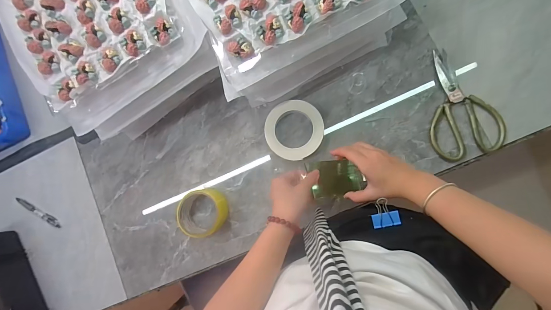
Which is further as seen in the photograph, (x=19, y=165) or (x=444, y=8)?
(x=19, y=165)

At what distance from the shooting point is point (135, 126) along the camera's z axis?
1.845ft

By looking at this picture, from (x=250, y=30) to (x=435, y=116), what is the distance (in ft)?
1.190

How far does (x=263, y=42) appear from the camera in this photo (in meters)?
0.386

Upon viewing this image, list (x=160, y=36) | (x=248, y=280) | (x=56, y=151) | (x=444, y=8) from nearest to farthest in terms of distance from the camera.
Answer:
(x=248, y=280) → (x=160, y=36) → (x=444, y=8) → (x=56, y=151)

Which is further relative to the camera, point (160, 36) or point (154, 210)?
point (154, 210)

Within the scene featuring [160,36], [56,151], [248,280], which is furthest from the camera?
[56,151]

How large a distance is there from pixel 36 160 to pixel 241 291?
24.84 inches

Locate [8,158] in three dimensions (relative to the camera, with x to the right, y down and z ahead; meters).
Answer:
(-0.652, 0.009, 0.651)

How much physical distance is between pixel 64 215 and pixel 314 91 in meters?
0.645

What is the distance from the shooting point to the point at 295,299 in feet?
1.058

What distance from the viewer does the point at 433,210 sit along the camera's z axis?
0.372 m

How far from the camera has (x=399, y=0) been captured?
0.371m

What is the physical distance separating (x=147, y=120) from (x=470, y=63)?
25.39 inches

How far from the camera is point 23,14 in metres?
0.446

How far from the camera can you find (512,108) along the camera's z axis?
48.0 centimetres

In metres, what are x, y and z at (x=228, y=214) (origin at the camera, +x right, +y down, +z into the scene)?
(-0.099, 0.125, 0.558)

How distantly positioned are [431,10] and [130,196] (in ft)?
2.406

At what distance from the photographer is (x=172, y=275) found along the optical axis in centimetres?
57.0

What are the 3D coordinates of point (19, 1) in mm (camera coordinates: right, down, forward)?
(-426, -255, 444)

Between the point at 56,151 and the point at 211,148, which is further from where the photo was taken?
the point at 56,151

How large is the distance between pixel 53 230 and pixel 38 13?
473 mm

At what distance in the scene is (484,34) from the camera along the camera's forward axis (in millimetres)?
496
